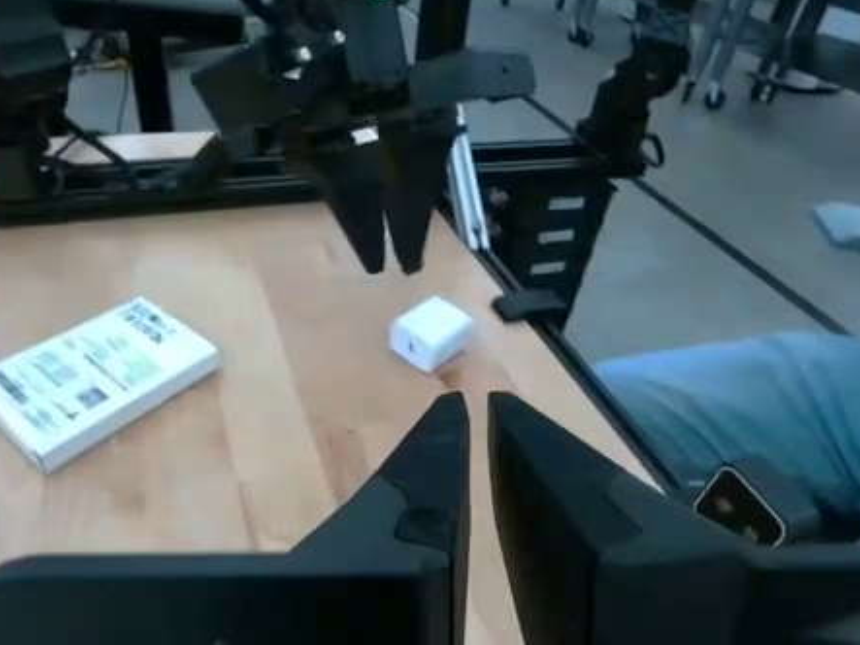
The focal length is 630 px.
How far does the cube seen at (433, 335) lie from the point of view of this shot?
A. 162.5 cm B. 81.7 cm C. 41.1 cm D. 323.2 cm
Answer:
C. 41.1 cm
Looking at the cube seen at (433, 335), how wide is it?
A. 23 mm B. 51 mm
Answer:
B. 51 mm
